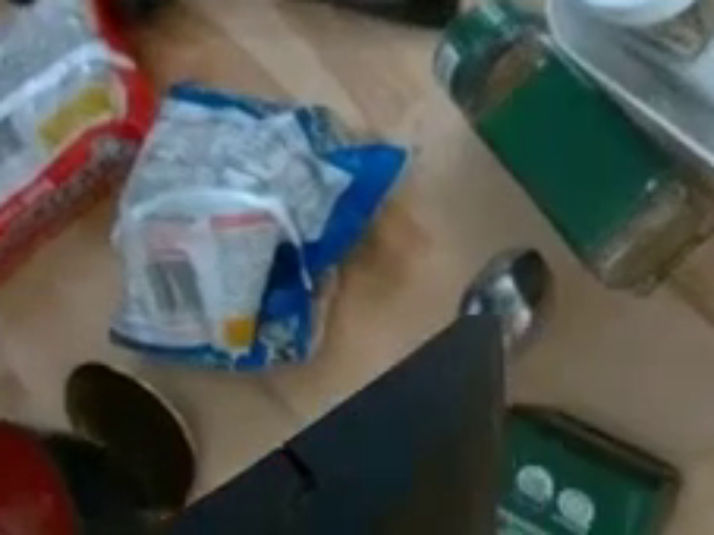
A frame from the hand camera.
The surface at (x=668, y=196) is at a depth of 30.1 centimeters.
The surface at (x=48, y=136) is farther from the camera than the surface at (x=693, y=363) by 14.6 centimeters.
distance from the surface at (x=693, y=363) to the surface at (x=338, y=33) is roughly 20.8 centimeters
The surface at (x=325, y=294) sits 40.3 centimeters from the camera.
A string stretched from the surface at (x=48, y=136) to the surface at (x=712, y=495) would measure 31.4 centimeters.
